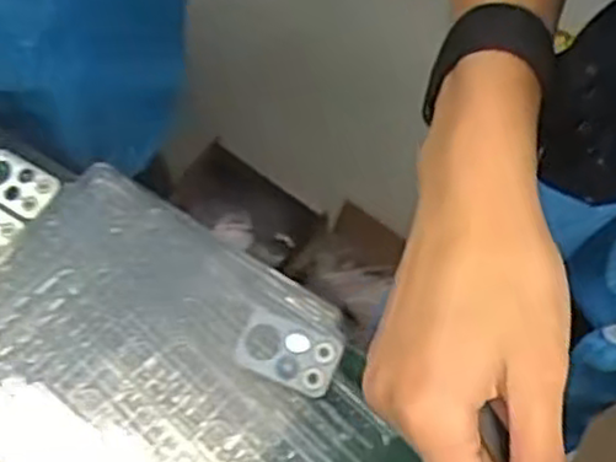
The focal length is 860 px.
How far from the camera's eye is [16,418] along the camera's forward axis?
540 mm

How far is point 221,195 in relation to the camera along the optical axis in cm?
124.5

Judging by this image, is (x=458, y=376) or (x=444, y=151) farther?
(x=444, y=151)

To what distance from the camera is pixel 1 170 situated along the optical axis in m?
0.673

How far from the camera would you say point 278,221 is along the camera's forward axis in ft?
4.178

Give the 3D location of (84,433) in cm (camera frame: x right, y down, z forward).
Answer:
(-14.1, 12.7, 53.8)

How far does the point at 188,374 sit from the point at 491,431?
27.9cm

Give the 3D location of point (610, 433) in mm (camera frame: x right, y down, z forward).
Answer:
(138, 92, 392)

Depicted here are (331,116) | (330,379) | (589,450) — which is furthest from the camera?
(331,116)

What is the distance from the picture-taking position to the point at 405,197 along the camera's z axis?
2170 mm

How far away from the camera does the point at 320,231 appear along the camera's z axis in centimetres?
125.4

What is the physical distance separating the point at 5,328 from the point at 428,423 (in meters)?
0.365

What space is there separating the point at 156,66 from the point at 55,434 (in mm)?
373

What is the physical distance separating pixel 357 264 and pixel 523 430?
3.130 ft

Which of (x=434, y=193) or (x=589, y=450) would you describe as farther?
(x=589, y=450)

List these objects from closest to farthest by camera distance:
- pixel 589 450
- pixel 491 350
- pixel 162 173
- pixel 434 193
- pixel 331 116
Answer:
1. pixel 491 350
2. pixel 434 193
3. pixel 589 450
4. pixel 162 173
5. pixel 331 116

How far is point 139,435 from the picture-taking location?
0.537 metres

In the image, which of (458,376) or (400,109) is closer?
(458,376)

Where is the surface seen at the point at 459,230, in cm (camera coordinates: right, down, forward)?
(5.3, 0.0, 29.8)

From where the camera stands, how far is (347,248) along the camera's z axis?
1247 millimetres

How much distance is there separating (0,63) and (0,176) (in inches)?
3.77

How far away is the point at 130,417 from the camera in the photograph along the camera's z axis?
540 mm

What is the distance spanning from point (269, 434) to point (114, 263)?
157 mm
